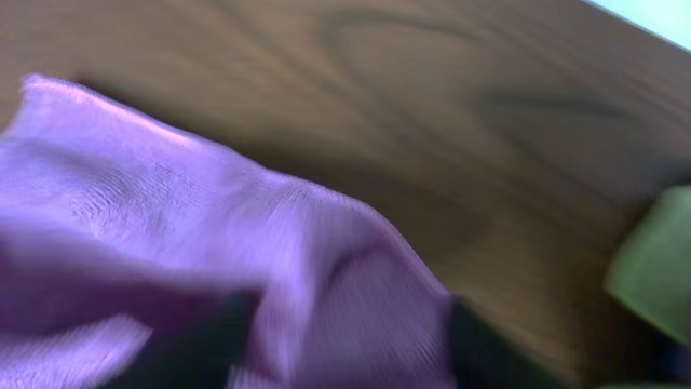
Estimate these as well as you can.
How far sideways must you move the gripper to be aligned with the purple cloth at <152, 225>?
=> 9.8 centimeters to the left
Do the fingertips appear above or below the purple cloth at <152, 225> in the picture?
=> below
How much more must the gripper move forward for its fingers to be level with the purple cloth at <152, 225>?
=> 8.4 centimeters
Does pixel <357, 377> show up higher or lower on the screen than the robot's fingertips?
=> lower
